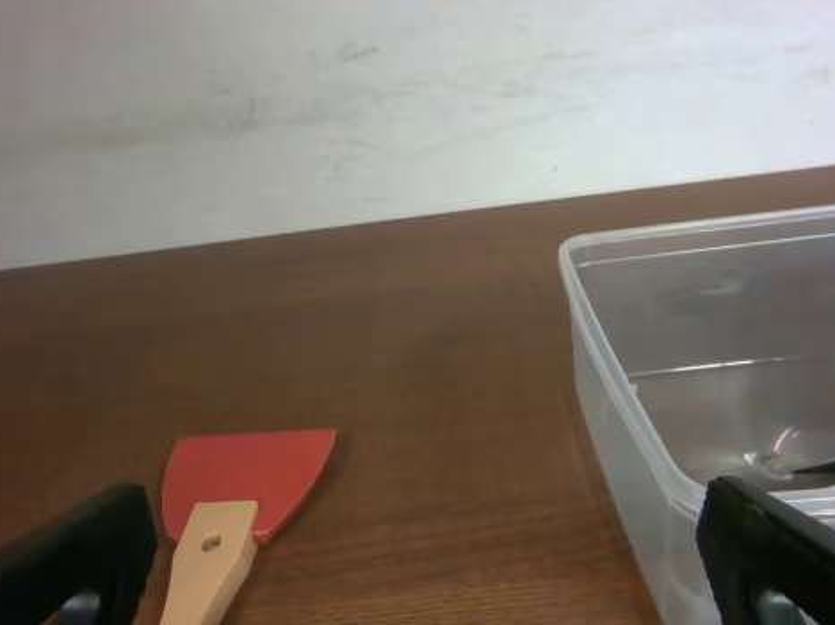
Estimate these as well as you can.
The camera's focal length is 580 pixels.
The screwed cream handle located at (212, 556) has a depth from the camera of 10.6 inches.
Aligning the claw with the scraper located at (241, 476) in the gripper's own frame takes 4.0 inches left and 5.8 inches down.
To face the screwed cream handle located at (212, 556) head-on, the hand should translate 4.0 inches left and 6.0 inches down.
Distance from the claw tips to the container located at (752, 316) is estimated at 12.5 inches.
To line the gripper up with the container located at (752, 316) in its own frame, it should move 7.6 inches right and 3.4 inches down.
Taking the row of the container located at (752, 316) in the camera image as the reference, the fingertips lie below it.
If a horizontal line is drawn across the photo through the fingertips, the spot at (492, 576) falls below it.
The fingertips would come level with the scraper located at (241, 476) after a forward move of 6.7 inches.
